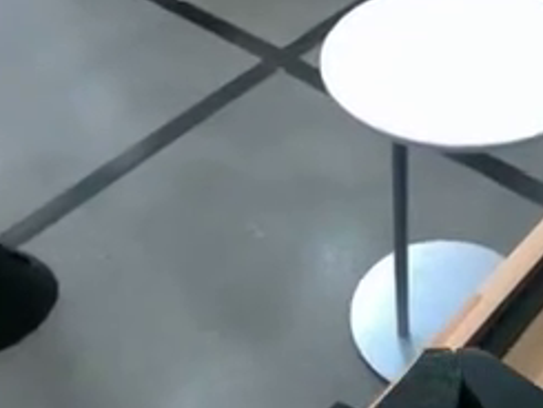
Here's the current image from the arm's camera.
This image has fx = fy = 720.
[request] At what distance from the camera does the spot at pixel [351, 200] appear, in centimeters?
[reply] 179.0 centimeters
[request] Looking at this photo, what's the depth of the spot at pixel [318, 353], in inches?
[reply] 58.7 inches
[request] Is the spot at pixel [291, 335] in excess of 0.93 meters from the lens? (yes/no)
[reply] yes
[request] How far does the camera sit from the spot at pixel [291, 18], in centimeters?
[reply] 242.1 centimeters
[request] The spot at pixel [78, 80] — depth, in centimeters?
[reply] 229.8 centimeters
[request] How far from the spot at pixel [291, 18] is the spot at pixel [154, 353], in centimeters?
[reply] 130.3 centimeters
